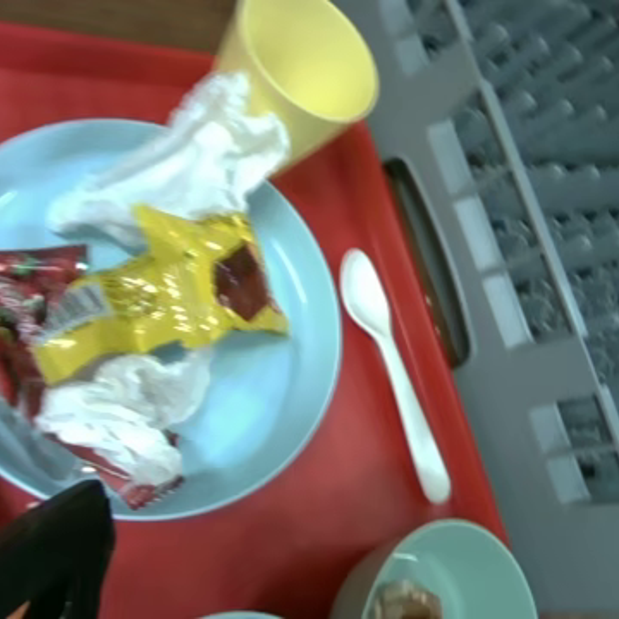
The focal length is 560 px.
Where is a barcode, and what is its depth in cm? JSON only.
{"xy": [83, 306], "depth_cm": 21.4}
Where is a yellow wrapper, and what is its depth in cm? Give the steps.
Location: (186, 293)
Opposite edges: (57, 304), (260, 257)
Apparent size = √((260 − 57)² + (304 − 257)²) = 208 px
Real size ≈ 7.9 cm
Depth = focal length × real size ÷ apparent size = 560 × 7.9 ÷ 208 = 21.3 cm
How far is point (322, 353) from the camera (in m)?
0.299
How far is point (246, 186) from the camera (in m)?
0.265
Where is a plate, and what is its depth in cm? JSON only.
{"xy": [250, 429], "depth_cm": 27.6}
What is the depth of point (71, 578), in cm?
8.3
